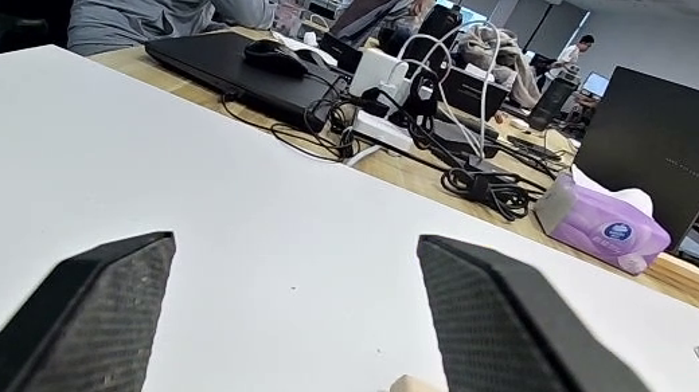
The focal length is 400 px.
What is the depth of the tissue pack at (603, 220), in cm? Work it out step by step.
Physical size ≈ 8.2 cm
Edge pixels: (588, 252), (615, 198)
Apparent size = √((615 − 588)² + (252 − 198)²) = 60 px
Distance from the camera = focal length × physical size ÷ apparent size = 400 × 8.2 ÷ 60 = 54.7 cm
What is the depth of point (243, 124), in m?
0.473
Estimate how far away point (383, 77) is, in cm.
70.5
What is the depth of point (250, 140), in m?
0.444
